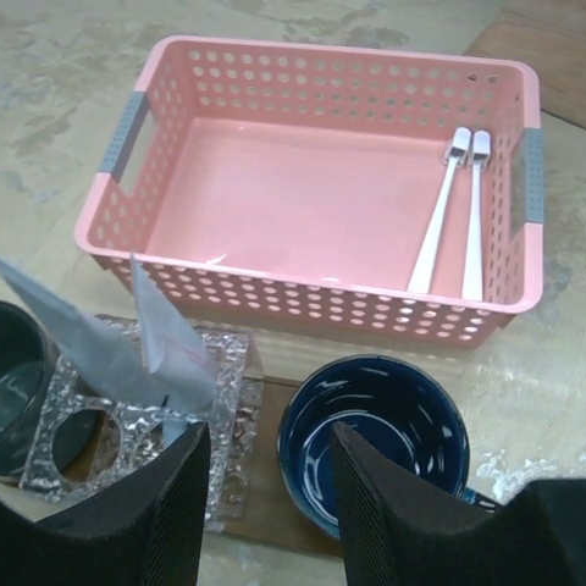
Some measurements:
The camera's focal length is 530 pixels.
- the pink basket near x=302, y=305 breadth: 299 mm.
